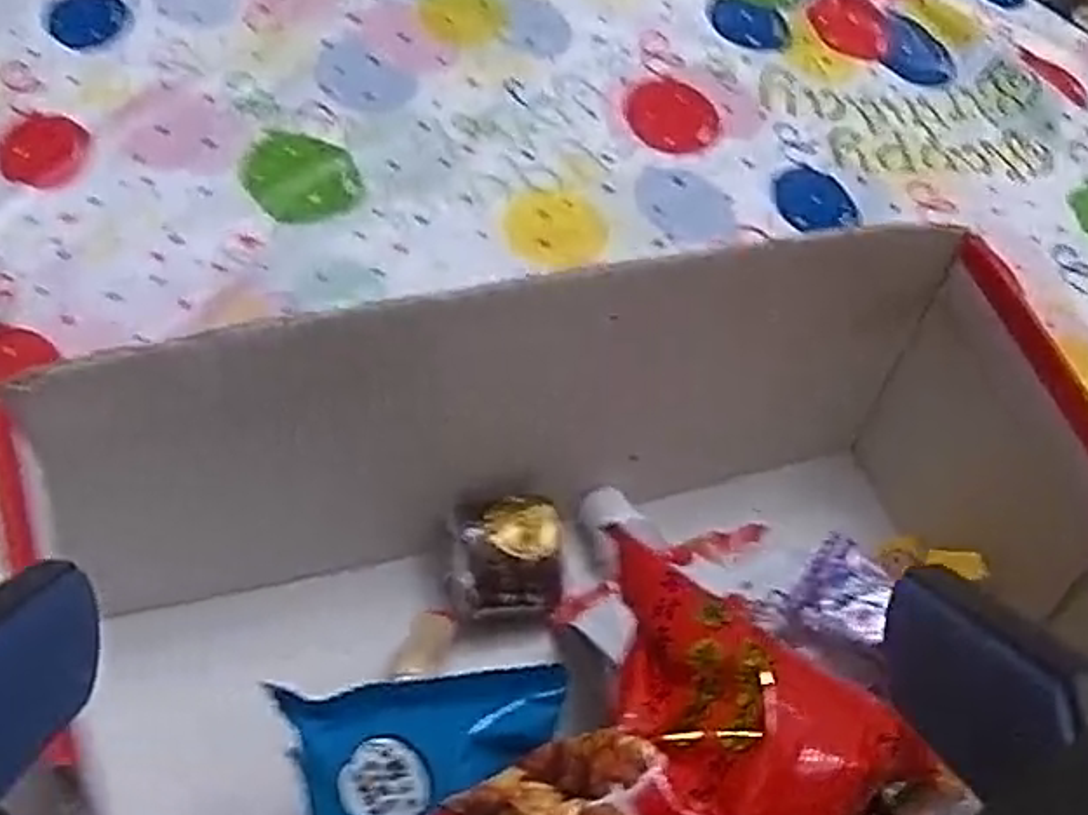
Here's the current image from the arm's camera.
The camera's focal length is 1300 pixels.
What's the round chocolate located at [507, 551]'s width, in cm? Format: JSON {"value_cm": 3.3}
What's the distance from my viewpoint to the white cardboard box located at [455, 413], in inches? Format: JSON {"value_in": 13.7}
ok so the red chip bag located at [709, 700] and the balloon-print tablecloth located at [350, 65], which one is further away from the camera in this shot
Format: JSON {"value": "balloon-print tablecloth"}
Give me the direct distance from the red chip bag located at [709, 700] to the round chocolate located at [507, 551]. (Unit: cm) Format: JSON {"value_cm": 10.9}
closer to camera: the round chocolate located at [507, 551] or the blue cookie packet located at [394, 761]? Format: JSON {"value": "blue cookie packet"}
